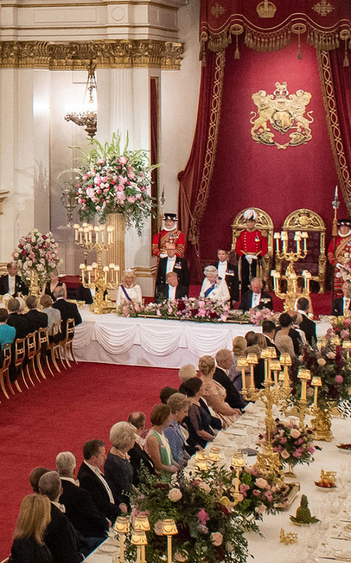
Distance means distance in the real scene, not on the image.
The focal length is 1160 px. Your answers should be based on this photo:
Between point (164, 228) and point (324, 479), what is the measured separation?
34.3 feet

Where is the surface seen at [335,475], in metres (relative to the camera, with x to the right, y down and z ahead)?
(1.25, 1.51, 9.14)

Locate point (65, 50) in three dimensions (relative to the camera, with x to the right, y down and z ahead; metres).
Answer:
(-1.98, -4.14, 20.65)

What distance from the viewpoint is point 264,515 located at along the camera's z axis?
834 cm

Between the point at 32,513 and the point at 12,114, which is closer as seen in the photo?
the point at 32,513

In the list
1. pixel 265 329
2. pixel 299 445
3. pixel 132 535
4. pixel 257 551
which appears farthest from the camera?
pixel 265 329

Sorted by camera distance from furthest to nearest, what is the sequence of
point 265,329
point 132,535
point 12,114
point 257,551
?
point 12,114, point 265,329, point 257,551, point 132,535

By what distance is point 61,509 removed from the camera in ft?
26.0

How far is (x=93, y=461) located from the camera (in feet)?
28.8

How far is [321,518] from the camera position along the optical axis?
8.20m

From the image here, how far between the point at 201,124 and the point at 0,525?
12.6 meters

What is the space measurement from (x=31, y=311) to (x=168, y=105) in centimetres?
779

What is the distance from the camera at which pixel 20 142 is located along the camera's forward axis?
20.7m

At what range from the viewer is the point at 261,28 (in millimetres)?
20927

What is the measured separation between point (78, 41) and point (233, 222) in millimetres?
4434

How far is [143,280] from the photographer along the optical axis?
20.3 meters

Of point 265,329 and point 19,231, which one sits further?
point 19,231

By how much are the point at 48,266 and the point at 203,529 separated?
37.7 ft

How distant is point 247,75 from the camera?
21.5m

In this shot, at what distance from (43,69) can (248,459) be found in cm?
1291

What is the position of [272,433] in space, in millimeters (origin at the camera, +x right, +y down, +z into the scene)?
(754, 1177, 9092)

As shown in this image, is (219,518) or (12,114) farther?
(12,114)

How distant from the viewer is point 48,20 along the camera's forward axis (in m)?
20.5
